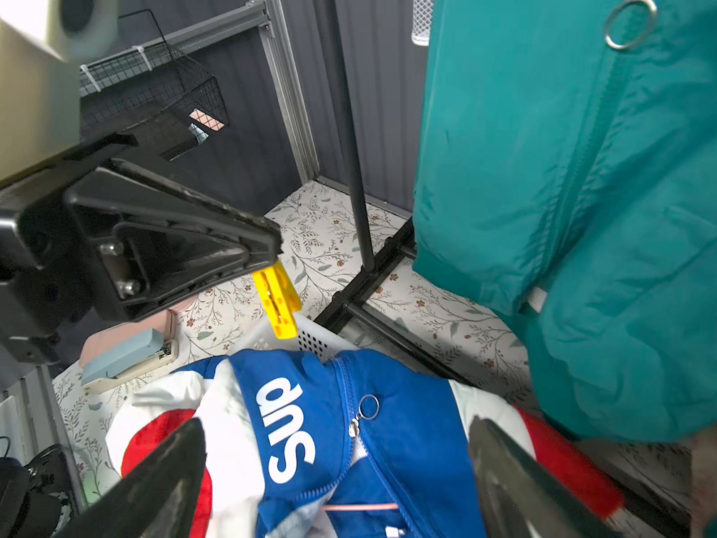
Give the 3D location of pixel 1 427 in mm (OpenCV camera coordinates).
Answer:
(-620, 256, 492)

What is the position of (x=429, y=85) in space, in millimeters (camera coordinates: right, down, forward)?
(72, -175, 310)

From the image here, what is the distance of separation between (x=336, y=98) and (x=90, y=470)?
606 mm

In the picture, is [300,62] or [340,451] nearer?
[340,451]

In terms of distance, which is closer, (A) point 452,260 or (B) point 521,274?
(B) point 521,274

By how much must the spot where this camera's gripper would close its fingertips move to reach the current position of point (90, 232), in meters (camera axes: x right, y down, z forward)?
(-0.101, -0.063, 0.018)

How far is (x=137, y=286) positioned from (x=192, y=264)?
25 millimetres

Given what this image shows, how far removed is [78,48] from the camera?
0.330 ft

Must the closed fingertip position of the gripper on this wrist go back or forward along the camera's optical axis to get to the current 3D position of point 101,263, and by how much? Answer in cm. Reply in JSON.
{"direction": "forward", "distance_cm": 2.6}

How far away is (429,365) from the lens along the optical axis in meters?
0.451

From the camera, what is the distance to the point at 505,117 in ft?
0.798

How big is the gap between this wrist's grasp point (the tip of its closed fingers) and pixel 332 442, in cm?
20.9

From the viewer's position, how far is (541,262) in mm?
290

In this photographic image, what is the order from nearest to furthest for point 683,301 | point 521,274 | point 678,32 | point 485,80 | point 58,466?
point 678,32 < point 683,301 < point 485,80 < point 521,274 < point 58,466

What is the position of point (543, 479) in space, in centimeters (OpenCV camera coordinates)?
(4.1, 4.4, 7.1)

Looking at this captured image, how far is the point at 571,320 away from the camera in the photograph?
257mm

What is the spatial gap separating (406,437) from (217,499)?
0.549 feet

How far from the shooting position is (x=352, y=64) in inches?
23.33

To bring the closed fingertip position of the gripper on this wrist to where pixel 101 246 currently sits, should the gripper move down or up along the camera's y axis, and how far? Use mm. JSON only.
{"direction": "up", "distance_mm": 58}

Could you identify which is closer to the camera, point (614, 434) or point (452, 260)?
point (614, 434)

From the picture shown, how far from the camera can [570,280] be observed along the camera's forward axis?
24.8cm

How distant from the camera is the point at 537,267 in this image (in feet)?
0.963

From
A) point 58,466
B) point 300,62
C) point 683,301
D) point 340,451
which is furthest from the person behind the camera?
point 300,62

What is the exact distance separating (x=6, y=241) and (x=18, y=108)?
4.7 cm

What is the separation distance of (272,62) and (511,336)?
2.370 ft

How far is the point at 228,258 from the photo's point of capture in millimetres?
143

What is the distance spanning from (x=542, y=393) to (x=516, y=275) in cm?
10.6
